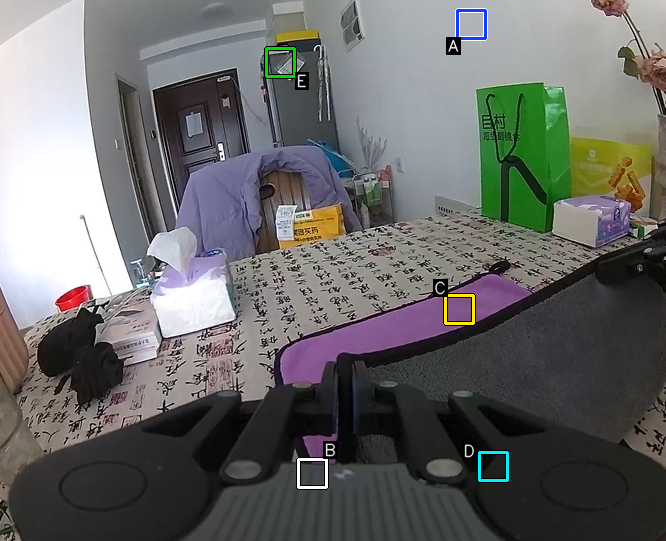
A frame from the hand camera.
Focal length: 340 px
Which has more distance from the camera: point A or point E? Point E.
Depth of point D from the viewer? Roughly 0.053 m.
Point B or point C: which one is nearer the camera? Point B.
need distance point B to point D Roughly 0.035 m.
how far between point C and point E Roughly 3.044 m.
